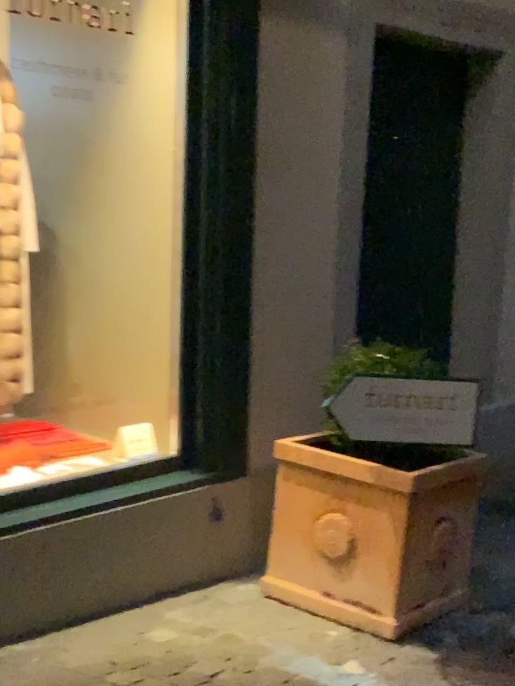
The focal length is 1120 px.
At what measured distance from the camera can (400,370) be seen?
375 centimetres

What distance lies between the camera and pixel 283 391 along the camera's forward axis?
14.4 ft

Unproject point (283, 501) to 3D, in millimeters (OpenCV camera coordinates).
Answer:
(94, 553, 3892)

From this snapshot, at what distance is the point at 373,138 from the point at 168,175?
1.16 m

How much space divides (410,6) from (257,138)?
3.49 feet

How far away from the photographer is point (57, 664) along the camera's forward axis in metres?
3.21

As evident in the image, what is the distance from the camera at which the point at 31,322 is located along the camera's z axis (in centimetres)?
423

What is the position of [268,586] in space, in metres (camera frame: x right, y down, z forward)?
(0.04, 0.86, 3.93)

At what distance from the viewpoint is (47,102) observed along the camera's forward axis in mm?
4158

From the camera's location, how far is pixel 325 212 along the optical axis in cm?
444

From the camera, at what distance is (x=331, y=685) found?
10.5 ft

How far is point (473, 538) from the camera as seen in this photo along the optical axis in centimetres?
490

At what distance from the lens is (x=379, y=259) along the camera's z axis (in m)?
4.96

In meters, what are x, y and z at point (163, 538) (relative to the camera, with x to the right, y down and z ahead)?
(-0.32, 0.67, 3.87)
